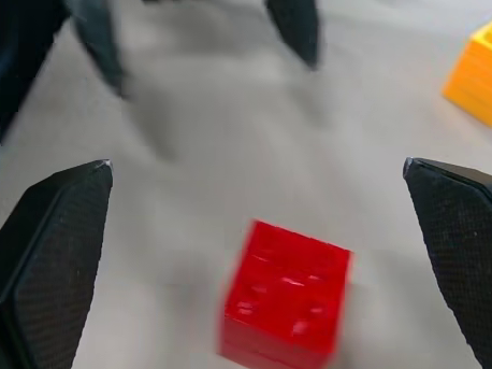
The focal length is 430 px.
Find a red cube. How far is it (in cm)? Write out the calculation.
Position in the image: (288, 300)
Endpoints: (229, 287), (340, 323)
Apparent size = sqrt((340 - 229)^2 + (323 - 287)^2) = 117 px
True size ≈ 3.0 cm
Distance from the camera = focal length * true size / apparent size = 430 * 3.0 / 117 = 11.0 cm
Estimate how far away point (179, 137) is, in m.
0.189
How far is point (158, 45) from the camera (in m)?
0.232
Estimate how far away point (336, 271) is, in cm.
11.9
